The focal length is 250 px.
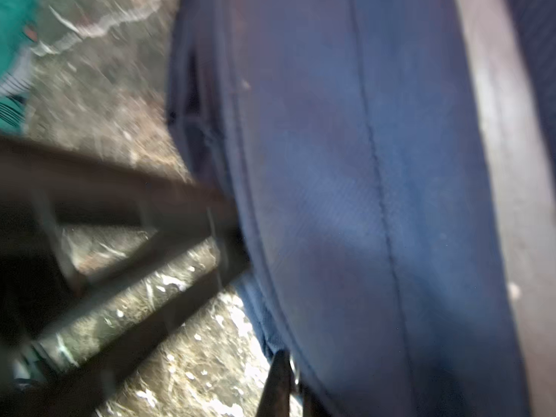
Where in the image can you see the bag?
[345, 218]

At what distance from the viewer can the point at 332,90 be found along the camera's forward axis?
62mm

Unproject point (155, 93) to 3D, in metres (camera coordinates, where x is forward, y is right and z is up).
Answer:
(0.253, -0.116, 0.103)

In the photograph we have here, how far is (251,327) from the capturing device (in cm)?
18.7

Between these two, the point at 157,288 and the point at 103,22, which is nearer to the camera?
the point at 157,288

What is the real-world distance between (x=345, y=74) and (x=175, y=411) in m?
0.28

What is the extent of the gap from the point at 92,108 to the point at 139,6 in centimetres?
12.0

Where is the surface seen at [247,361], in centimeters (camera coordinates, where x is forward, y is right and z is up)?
(18.8, -2.2, -10.8)

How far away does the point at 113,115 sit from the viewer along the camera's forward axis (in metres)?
0.29

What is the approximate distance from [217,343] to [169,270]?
7.6cm

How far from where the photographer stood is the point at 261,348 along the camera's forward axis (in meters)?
0.18

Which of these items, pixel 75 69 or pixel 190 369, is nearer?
pixel 190 369

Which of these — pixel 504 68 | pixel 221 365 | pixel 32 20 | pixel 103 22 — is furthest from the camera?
pixel 32 20

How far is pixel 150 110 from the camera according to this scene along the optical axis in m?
0.26

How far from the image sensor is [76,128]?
33.1 centimetres

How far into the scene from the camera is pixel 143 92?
263 millimetres

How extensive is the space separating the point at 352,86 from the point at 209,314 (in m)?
0.20

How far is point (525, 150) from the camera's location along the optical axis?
0.05 m
